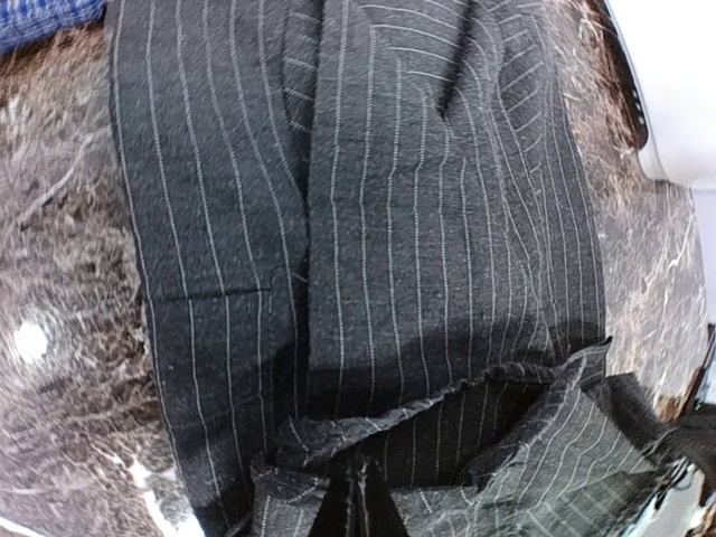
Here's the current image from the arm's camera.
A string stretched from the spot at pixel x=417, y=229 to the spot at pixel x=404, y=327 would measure 1.5 in.
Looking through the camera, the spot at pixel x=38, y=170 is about 4.0 in away.
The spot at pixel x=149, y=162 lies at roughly 4.1 in from the camera.
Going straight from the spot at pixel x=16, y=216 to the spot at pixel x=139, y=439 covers 3.6 in.
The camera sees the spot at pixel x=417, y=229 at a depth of 5.8 in.
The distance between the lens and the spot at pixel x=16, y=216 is 3.9 in.
